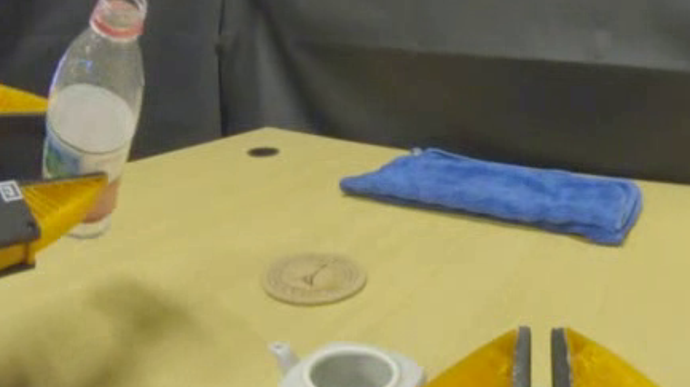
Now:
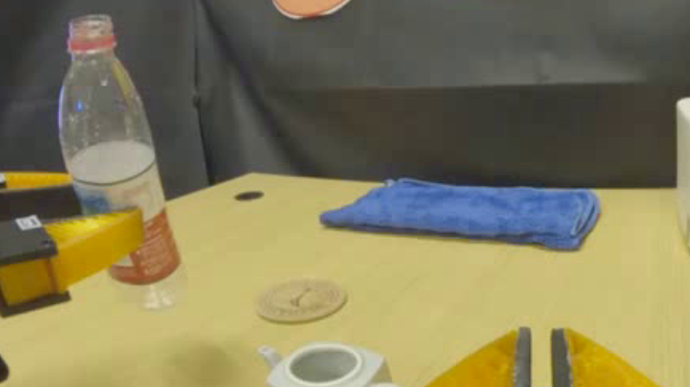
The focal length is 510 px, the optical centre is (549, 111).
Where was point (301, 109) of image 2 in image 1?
[329, 64]
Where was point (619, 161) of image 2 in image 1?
[665, 153]
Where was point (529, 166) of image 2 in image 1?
[567, 149]
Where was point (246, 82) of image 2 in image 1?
[273, 34]
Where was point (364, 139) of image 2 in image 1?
[393, 104]
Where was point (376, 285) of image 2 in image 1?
[399, 266]
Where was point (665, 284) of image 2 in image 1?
out of view
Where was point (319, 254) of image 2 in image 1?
[337, 224]
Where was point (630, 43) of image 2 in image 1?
out of view
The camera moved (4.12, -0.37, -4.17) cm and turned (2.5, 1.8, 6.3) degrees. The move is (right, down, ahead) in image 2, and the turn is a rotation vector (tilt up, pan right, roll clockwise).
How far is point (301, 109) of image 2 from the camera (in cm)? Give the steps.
In image 1: (329, 64)
Lens distortion: too large to triangulate
Depth by eye ~ 88.0 cm
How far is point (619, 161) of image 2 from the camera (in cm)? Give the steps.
In image 1: (665, 153)
Lens distortion: too large to triangulate
Depth by eye ~ 72.0 cm
